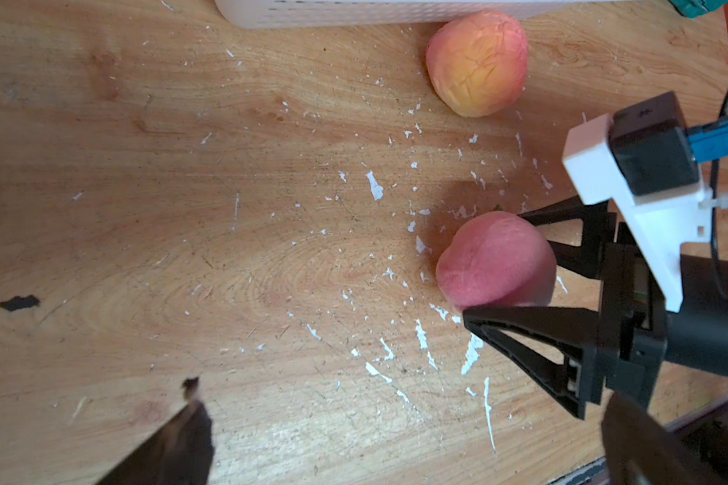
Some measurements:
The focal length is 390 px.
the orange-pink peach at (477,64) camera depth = 10.1 in
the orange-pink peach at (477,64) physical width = 2.7 in
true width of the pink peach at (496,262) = 2.9 in
